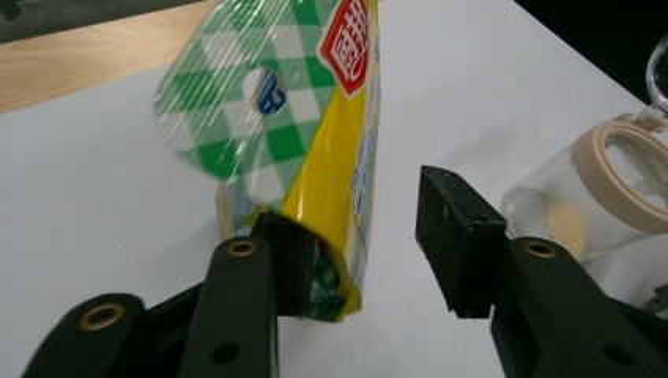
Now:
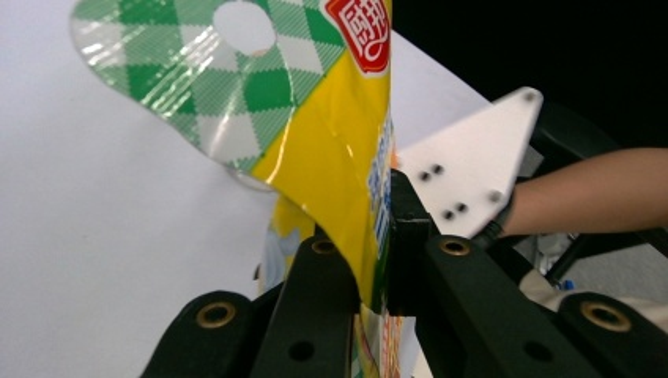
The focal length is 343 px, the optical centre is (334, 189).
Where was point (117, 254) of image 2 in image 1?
[414, 289]
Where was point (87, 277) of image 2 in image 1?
[390, 305]
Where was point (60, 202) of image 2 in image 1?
[372, 223]
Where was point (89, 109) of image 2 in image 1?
[394, 143]
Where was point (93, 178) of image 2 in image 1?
[397, 208]
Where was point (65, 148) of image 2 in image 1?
[376, 174]
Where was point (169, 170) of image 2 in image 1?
hidden
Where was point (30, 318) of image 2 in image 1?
[347, 330]
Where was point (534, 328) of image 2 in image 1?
on the gripper
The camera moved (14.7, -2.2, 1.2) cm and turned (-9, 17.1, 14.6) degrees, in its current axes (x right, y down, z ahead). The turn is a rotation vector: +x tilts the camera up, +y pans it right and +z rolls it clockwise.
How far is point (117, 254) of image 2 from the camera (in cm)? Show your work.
Match in image 1: (414, 289)
Lens distortion: small
Corrected for the turn = (414, 289) rotated by (9, -17.1, -14.6) degrees = (325, 221)
Parallax in x = 325 - 117 = 208 px
Pixels from centre = 325 - 334 = -9 px
Depth = (focal length · move right - pixels from centre · move ahead) / parallax = (343 · 14.7 - (-9) · 1.2) / 208 = (5042.1 - (-10.8)) / 208 = 5052.9 / 208 = 24.3 cm
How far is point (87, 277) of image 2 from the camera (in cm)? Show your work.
Match in image 1: (390, 305)
Lens distortion: small
Corrected for the turn = (390, 305) rotated by (9, -17.1, -14.6) degrees = (307, 243)
Parallax in x = 307 - 87 = 220 px
Pixels from centre = 307 - 334 = -27 px
Depth = (focal length · move right - pixels from centre · move ahead) / parallax = (343 · 14.7 - (-27) · 1.2) / 220 = (5042.1 - (-32.4)) / 220 = 5074.5 / 220 = 23.1 cm
